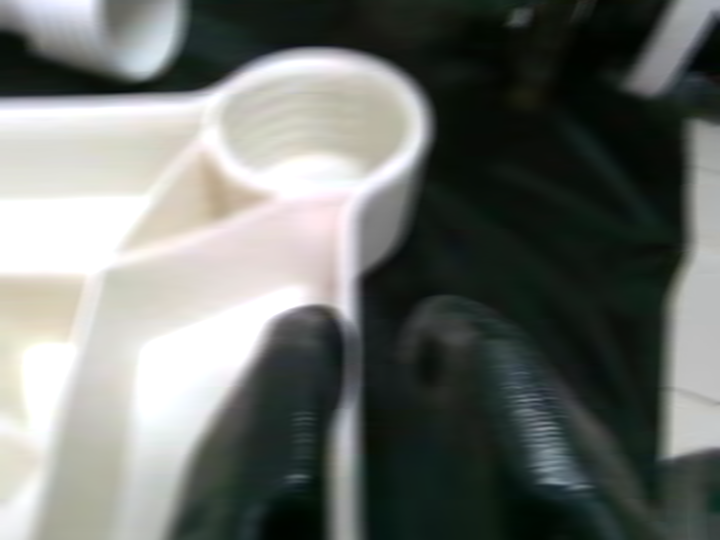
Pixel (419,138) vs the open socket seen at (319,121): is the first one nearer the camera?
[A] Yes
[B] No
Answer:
A
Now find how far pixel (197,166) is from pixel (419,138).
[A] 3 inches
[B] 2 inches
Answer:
B
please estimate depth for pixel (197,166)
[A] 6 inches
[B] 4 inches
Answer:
A
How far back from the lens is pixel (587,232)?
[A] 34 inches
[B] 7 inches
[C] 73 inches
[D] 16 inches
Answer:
B
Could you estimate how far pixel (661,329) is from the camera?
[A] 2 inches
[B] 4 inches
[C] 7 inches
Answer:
C
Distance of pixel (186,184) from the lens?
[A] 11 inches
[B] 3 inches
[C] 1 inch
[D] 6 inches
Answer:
D
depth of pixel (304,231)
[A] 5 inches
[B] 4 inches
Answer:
A
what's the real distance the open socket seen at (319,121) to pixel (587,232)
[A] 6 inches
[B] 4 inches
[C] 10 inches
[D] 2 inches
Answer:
B
